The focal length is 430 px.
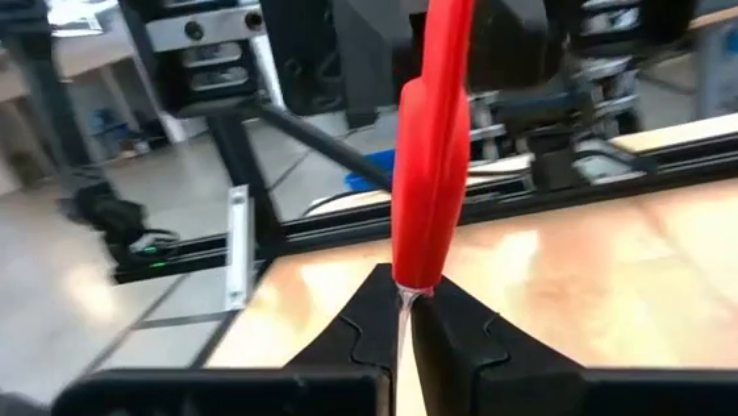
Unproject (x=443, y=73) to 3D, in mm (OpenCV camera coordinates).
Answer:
(12, -21, 66)

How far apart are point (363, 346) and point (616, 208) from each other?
45.6 cm

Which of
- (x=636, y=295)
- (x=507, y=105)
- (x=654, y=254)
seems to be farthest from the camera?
(x=507, y=105)

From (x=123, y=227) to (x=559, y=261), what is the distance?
0.560m

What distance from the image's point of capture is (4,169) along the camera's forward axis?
446.0cm

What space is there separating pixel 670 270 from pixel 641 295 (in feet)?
0.128

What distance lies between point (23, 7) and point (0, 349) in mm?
2815

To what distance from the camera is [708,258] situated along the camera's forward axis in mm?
337

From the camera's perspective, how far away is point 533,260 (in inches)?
15.79

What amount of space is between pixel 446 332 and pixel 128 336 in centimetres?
253.5

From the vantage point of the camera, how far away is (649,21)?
147 millimetres

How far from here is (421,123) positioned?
6.9 centimetres

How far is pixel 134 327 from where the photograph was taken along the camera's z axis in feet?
7.351

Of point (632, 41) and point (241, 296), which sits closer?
point (632, 41)

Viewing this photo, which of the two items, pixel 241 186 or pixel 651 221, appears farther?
pixel 241 186

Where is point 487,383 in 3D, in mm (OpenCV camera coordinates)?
(15, 23, 55)

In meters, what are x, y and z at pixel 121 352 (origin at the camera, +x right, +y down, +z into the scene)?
(-1.213, 0.706, 2.038)

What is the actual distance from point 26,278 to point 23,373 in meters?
1.677

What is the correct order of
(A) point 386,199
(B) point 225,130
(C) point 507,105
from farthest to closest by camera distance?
(A) point 386,199 > (B) point 225,130 > (C) point 507,105

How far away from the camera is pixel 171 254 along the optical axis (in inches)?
24.34

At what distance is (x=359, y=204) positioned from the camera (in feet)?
2.000

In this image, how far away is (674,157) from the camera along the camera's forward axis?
470mm
